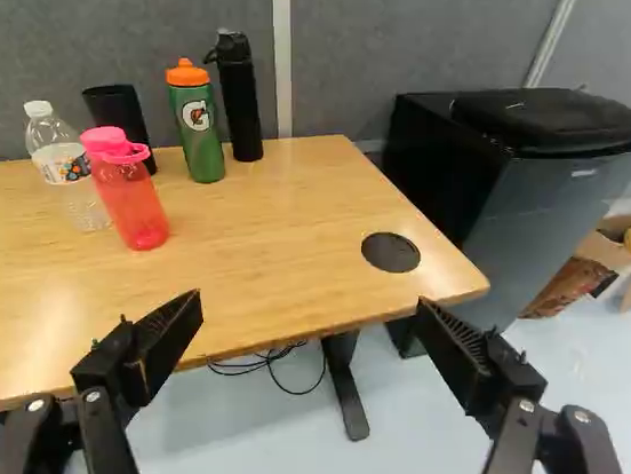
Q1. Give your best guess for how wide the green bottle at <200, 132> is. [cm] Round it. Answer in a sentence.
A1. The estimated width of the green bottle at <200, 132> is 6 centimetres.

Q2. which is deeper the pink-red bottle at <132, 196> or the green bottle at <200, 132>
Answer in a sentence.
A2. Checking the pink-red bottle at <132, 196> against the green bottle at <200, 132>, the farther from the camera turns out to be the green bottle.

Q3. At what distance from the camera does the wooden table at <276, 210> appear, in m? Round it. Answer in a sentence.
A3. Relative to the camera, the wooden table at <276, 210> sits at a depth of 0.52 metres.

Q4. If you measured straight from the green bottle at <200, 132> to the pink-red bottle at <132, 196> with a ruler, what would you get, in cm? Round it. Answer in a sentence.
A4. The estimated distance from the pink-red bottle at <132, 196> to the green bottle at <200, 132> is 21 centimetres.

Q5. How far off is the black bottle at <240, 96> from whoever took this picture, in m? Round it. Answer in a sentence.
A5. From the viewpoint of this photo, the black bottle at <240, 96> is 0.57 metres away.

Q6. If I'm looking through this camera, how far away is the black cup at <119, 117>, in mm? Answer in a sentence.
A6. Relative to the camera, the black cup at <119, 117> sits at a depth of 504 millimetres.

